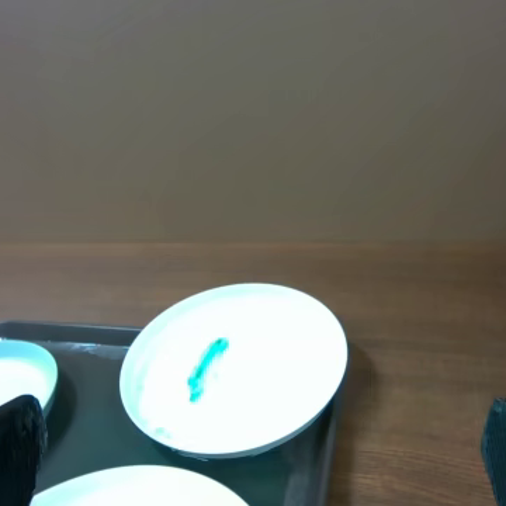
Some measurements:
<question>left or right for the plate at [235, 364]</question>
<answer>Relative to the gripper, the plate at [235, 364] is on the left.</answer>
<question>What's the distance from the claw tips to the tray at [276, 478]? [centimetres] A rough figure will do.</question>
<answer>The tray at [276, 478] sits 23cm from the gripper's fingertips.</answer>
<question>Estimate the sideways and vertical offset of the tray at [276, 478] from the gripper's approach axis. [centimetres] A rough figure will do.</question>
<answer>To line the gripper up with the tray at [276, 478] in its own frame, it should move 1cm to the right and 19cm down.</answer>
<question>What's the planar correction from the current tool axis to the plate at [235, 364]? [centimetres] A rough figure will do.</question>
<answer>The in-plane displacement from the gripper axis to the plate at [235, 364] amounts to 3cm to the left and 18cm down.</answer>
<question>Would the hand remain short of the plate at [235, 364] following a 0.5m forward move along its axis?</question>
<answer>nope</answer>
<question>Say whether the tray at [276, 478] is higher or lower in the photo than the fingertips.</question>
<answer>In the photo, the tray at [276, 478] appears lower than the fingertips.</answer>
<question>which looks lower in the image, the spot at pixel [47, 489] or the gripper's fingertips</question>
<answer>The spot at pixel [47, 489] is lower in the image.</answer>
